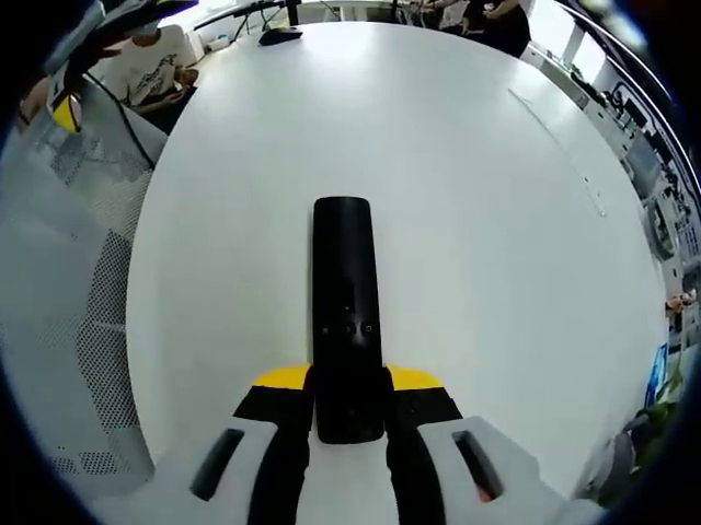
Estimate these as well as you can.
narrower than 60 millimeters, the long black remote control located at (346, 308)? yes
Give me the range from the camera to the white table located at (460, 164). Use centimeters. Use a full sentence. Seen from the camera, the white table located at (460, 164) lies at a depth of 18.1 centimeters.
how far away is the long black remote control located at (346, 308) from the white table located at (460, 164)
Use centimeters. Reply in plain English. Straight-line distance, the white table located at (460, 164) to the long black remote control located at (346, 308): 16.5 centimeters.
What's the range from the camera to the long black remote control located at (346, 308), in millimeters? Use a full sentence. Relative to the camera, the long black remote control located at (346, 308) sits at a depth of 123 millimeters.
